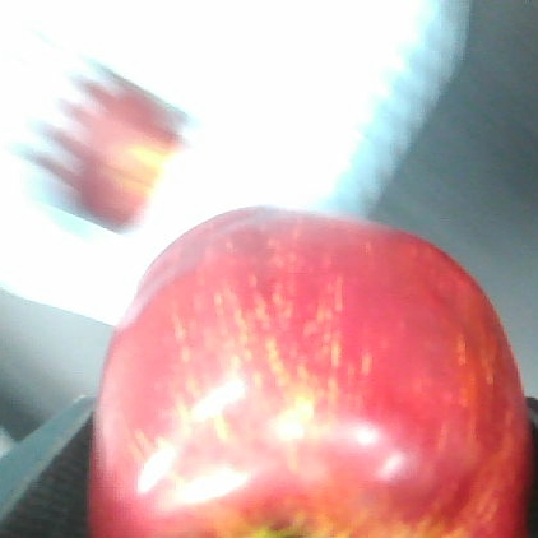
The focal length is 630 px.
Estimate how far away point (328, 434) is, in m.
0.084
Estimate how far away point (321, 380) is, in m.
0.087
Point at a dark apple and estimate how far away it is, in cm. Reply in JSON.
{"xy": [311, 446], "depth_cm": 8.4}
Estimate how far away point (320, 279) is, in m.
0.097
